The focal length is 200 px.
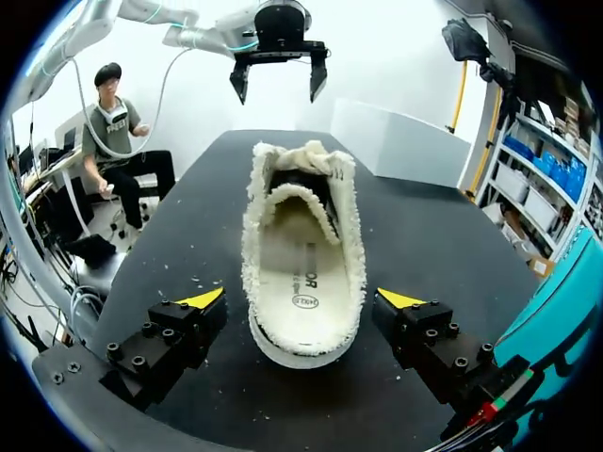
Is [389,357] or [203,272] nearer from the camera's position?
[389,357]

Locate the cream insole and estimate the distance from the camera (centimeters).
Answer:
[301,267], 15.0 centimeters

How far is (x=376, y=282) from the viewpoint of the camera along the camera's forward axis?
176 mm

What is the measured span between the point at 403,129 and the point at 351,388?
41.1 centimetres

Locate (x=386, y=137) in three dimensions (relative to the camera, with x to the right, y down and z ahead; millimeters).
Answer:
(163, -168, 339)

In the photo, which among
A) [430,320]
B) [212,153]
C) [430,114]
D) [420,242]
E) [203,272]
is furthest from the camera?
[430,114]

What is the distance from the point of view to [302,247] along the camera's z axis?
0.546 feet

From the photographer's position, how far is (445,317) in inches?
2.40

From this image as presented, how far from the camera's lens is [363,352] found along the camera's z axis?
0.391 feet

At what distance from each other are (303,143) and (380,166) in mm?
239

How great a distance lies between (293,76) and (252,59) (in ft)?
4.016

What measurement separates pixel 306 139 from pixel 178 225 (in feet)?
1.527

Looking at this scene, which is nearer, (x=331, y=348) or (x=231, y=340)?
(x=331, y=348)

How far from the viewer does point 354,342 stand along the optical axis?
0.415 ft

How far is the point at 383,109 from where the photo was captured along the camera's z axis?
1.060ft

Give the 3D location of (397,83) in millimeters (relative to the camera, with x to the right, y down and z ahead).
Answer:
(742, -1107, 1159)

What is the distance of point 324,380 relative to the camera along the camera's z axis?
10.2 cm

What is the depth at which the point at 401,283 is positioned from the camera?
0.175 meters
